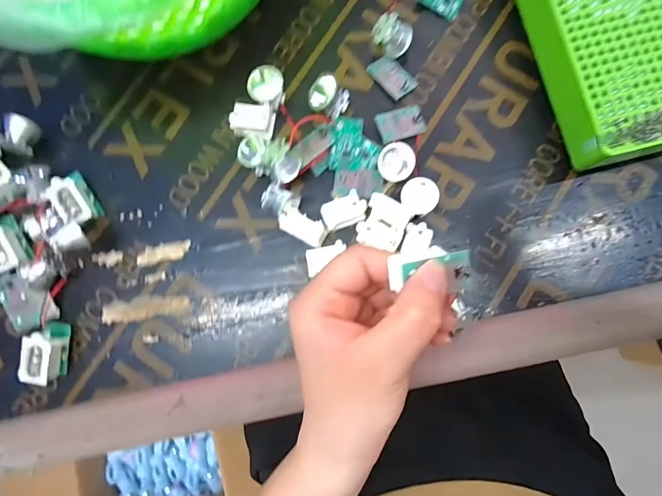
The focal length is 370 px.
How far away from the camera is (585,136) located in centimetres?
21.0

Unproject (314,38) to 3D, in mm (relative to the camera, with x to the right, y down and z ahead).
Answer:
(-11, -152, 270)

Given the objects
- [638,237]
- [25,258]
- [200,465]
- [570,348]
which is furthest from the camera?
[200,465]

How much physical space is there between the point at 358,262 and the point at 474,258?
0.332 ft

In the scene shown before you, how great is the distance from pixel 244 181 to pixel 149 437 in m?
0.172

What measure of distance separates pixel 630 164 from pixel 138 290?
13.50 inches

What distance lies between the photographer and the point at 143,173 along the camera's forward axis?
26.6 cm

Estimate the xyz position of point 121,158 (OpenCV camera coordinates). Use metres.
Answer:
(-0.146, -0.063, 0.268)

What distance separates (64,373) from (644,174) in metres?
0.405

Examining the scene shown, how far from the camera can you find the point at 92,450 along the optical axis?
22.9cm

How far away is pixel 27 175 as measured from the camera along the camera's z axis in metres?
0.252

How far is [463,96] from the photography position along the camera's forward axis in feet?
0.827

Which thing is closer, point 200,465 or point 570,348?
point 570,348

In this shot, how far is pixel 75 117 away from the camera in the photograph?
0.276 meters

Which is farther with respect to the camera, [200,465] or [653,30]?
[200,465]

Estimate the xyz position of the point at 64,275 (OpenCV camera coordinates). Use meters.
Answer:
(-0.173, 0.018, 0.249)

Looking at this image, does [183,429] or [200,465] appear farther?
[200,465]

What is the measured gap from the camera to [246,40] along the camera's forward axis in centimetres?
27.6

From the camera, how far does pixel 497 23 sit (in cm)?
25.6

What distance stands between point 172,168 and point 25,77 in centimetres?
13.3

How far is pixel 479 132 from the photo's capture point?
0.248 m

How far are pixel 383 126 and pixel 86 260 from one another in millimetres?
222

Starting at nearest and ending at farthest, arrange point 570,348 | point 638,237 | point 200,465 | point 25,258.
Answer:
point 570,348 → point 638,237 → point 25,258 → point 200,465
